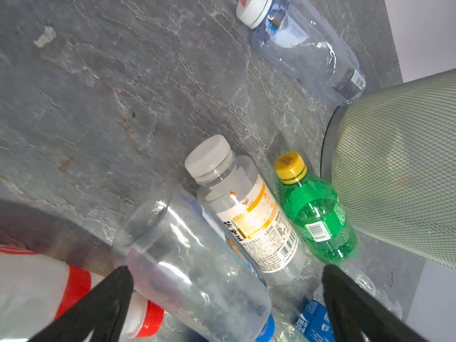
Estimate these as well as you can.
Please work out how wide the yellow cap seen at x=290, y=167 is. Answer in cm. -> I'd say 2.9 cm.
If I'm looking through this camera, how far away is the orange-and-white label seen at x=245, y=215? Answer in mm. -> About 154 mm.
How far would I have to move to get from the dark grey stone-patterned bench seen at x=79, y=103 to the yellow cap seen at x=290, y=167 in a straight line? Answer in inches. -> Around 7.4 in.
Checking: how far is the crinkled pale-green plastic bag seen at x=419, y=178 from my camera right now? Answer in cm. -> 20.1 cm, roughly.
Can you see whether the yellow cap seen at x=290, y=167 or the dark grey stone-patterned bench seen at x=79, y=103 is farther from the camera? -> The more distant is the yellow cap.
